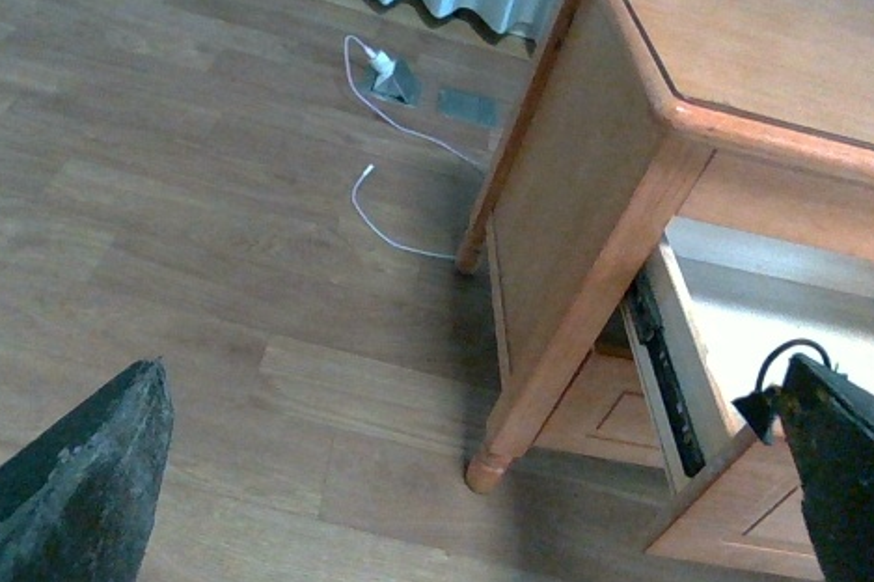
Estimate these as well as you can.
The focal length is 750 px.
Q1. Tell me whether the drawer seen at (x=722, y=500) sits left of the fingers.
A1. No

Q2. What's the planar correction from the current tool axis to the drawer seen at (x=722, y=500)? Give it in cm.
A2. Right: 19.1 cm / down: 29.4 cm

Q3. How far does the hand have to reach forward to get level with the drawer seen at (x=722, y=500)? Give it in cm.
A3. Around 23.2 cm

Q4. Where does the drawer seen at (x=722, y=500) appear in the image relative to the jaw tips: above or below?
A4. Below

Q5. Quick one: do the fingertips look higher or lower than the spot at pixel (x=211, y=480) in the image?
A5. Higher

